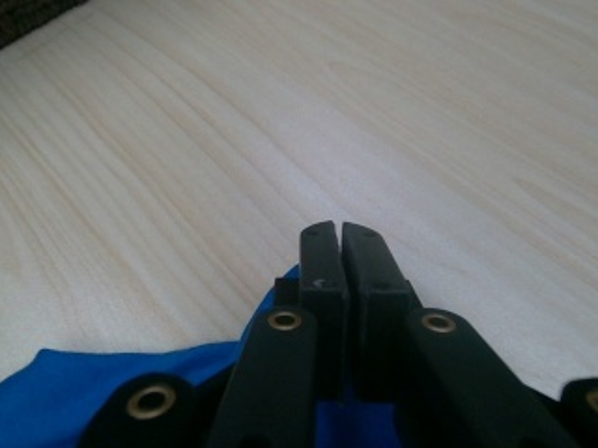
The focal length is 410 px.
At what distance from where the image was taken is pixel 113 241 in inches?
6.27

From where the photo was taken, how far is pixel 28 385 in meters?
0.10

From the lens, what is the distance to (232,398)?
0.05 meters

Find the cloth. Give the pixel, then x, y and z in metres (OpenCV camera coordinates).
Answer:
(42, 396), at (-0.066, 0.045, 0.104)

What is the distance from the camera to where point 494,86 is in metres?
0.19

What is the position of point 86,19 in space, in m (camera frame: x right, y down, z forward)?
(-0.115, -0.111, 0.218)

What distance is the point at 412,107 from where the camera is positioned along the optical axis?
0.18 metres

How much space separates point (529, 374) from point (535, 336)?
0.01 meters

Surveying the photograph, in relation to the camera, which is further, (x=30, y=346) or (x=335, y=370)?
(x=30, y=346)

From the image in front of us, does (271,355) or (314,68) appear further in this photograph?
(314,68)

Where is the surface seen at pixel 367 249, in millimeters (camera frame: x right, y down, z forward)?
(15, 6, 91)

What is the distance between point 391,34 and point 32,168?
0.18 metres

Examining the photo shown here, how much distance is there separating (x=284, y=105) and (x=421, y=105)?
62 mm

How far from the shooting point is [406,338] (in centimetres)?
6.9

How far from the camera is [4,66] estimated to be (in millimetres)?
205

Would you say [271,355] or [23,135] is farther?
[23,135]

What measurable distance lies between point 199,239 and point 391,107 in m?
0.10

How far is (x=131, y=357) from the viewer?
0.384 ft
